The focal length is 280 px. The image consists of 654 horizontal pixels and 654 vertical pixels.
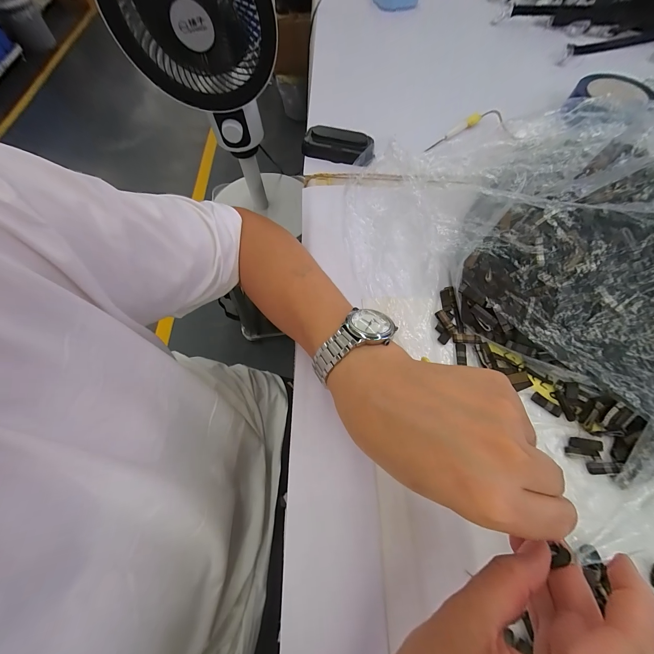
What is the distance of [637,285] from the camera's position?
233 mm

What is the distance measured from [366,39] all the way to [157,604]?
113.6cm

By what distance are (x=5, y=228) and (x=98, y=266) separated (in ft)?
0.153

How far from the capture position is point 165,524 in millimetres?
229

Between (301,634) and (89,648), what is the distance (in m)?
0.136

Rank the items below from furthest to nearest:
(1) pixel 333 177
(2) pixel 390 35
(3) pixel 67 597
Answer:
(2) pixel 390 35 → (1) pixel 333 177 → (3) pixel 67 597

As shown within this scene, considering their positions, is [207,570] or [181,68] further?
[181,68]

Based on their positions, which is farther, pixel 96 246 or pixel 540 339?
pixel 540 339

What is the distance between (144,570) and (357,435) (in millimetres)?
197

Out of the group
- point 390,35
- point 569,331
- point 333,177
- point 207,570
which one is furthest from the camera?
point 390,35

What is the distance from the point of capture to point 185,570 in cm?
25.2

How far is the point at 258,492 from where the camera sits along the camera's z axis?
0.380 m

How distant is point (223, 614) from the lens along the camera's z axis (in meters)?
0.322

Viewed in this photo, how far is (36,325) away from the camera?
15.4 centimetres

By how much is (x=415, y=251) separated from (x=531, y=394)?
201 mm

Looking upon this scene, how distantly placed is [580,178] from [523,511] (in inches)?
13.34

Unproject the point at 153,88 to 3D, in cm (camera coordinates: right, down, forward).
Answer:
(-108.6, -149.5, 173.5)

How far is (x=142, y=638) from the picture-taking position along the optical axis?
206mm

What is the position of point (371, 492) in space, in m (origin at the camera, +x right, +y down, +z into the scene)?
(0.040, 0.148, 0.248)

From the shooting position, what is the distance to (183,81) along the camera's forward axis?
440 millimetres

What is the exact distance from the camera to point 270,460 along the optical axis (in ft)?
1.430

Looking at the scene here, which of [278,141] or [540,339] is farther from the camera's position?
[278,141]

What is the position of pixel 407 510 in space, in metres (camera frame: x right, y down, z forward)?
(0.069, 0.159, 0.239)
